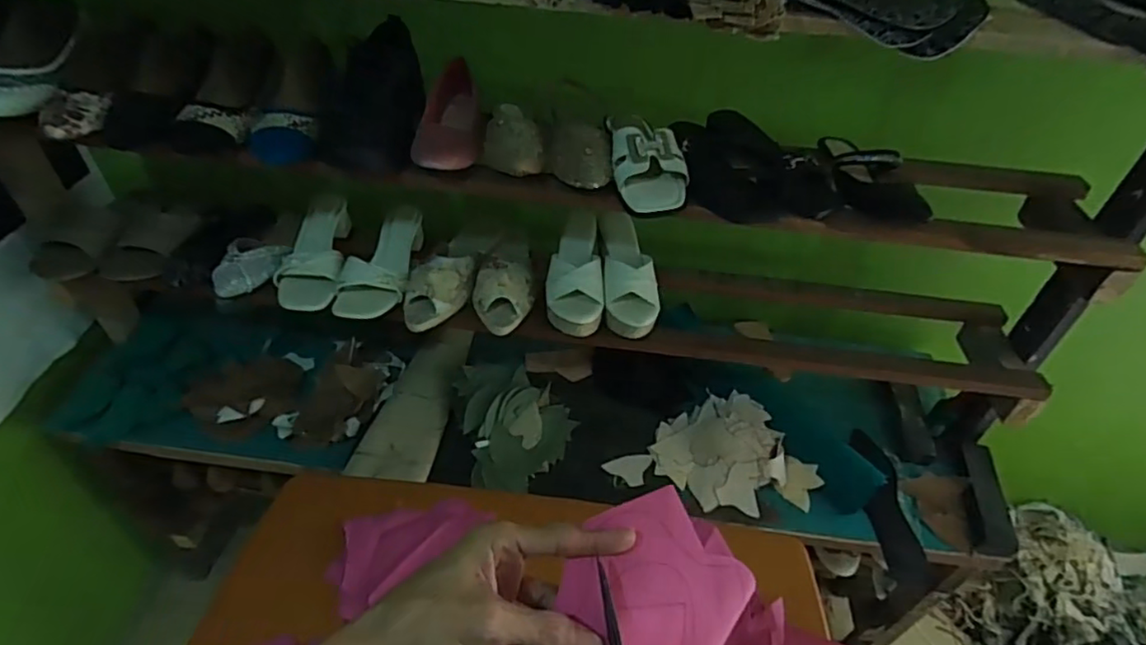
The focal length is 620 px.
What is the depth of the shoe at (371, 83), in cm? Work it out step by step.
Edges: (396, 15), (355, 170)
True size across the view ≈ 20.5 cm
Apparent size = √((396 - 355)² + (170 - 15)²) = 160 px
Distance = focal length · true size / apparent size = 620 · 20.5 / 160 = 79.4 cm
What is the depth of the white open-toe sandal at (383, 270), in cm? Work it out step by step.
Edges: (401, 206), (360, 319)
True size across the view ≈ 18.5 cm
Apparent size = √((401 - 360)² + (319 - 206)²) = 120 px
Distance = focal length · true size / apparent size = 620 · 18.5 / 120 = 95.6 cm
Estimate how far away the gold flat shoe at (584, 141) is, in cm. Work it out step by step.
Edges: (579, 83), (579, 189)
True size across the view ≈ 13.6 cm
Apparent size = 189 - 83 = 106 px
Distance = focal length · true size / apparent size = 620 · 13.6 / 106 = 79.5 cm
